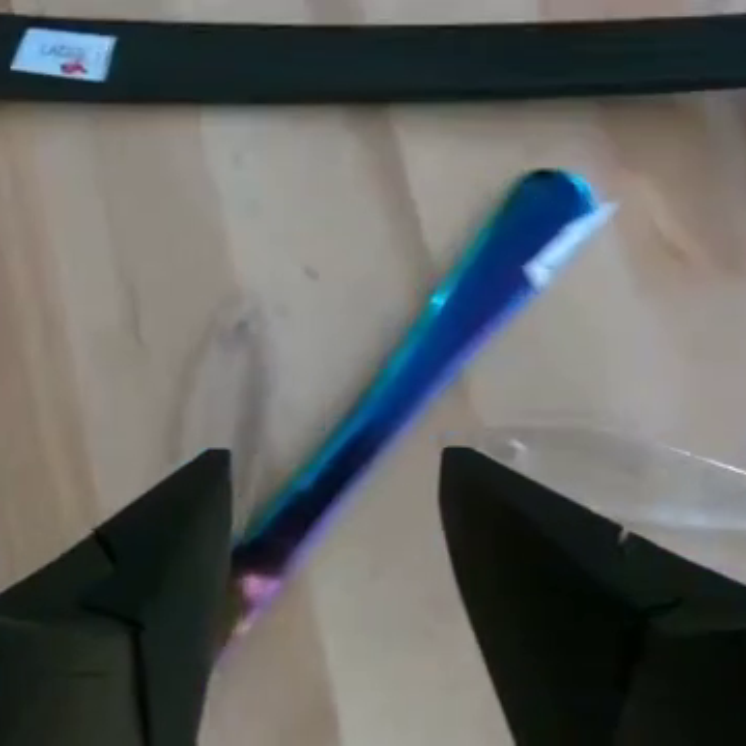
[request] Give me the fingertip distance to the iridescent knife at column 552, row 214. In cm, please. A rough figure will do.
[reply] 9 cm
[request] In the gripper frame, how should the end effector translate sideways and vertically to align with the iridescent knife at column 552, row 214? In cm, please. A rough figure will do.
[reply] right: 5 cm / up: 3 cm
